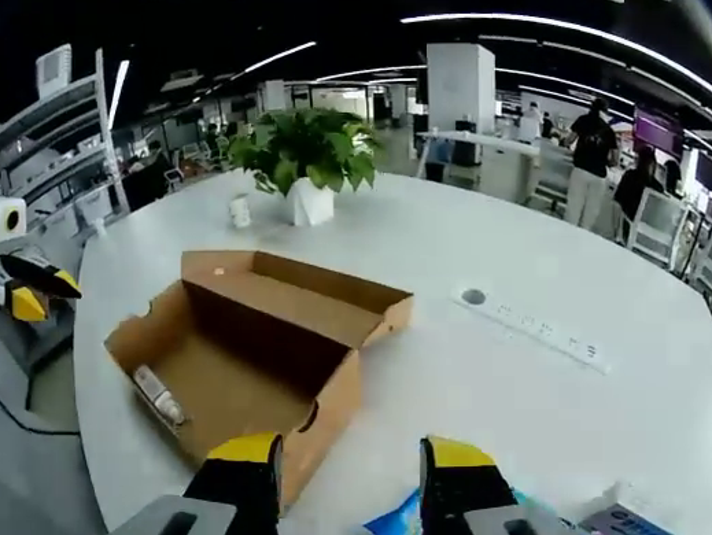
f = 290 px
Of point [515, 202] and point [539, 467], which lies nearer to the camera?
Point [539, 467].
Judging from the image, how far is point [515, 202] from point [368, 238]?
2.76m.
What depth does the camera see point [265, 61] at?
4.73m.
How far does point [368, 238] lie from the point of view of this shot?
0.64m.
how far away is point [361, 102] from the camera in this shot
5.62m.
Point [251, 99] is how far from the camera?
5.48m.
